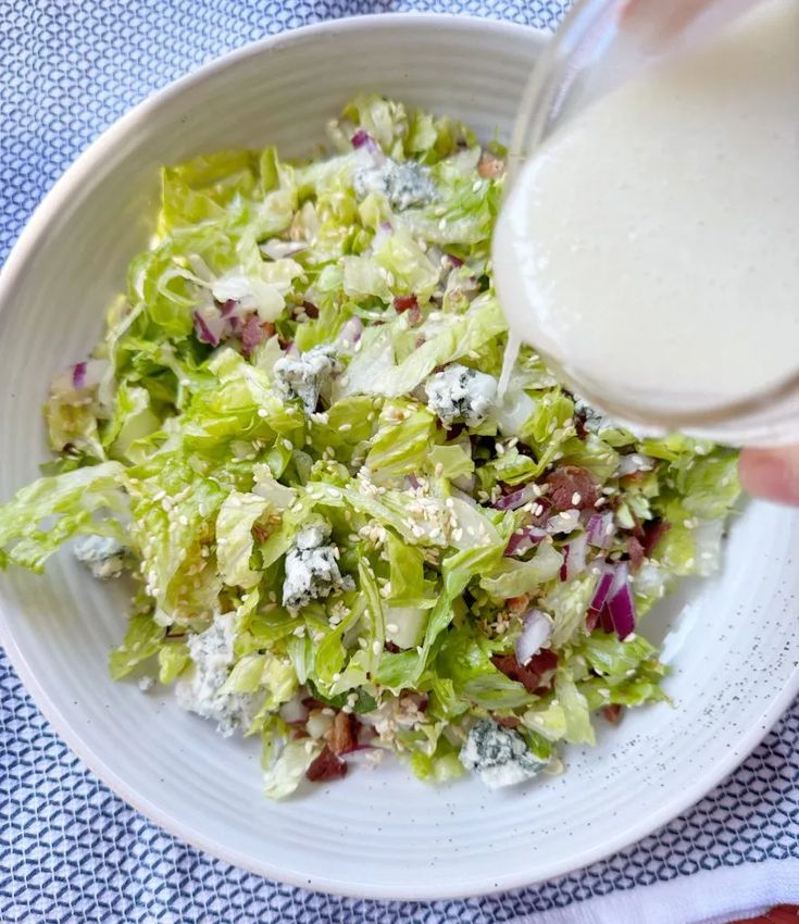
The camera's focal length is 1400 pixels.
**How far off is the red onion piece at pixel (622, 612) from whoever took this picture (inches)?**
Approx. 15.1 in.

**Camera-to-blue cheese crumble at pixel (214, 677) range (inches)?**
Approx. 14.8 in.

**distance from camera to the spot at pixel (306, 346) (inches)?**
Approx. 15.0 in.

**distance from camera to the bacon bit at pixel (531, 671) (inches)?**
Approx. 14.8 in.

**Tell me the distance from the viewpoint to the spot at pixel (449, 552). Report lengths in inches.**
Approx. 14.4 in.

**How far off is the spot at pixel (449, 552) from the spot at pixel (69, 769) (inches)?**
Approx. 5.2 in.

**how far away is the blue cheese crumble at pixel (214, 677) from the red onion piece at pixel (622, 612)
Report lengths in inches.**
Approx. 4.4 in.

